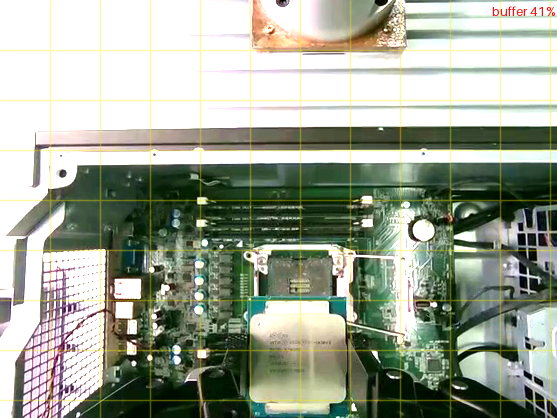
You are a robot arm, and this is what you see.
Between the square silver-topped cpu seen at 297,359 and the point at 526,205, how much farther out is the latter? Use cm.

Roughly 16 centimetres farther from the camera.

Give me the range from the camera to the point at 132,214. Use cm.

32 centimetres or so.

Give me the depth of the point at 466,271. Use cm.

About 33 centimetres from the camera.

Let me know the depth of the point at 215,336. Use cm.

Around 31 centimetres.

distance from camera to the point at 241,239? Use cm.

About 32 centimetres.

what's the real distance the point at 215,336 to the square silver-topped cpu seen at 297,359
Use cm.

Roughly 18 centimetres in a straight line.

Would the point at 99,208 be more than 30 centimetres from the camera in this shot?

no

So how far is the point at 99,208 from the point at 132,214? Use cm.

Straight line: 9 centimetres.

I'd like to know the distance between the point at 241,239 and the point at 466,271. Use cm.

Roughly 22 centimetres in a straight line.

